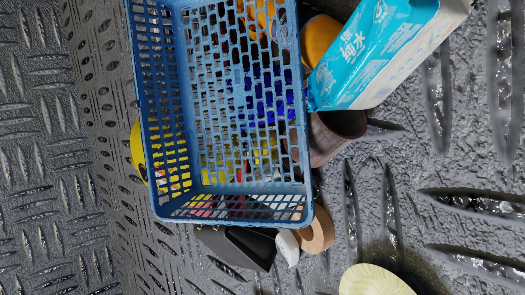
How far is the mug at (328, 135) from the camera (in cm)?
58.0
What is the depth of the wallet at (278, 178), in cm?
69.4
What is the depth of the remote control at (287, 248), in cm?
74.7
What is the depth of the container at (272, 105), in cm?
65.8
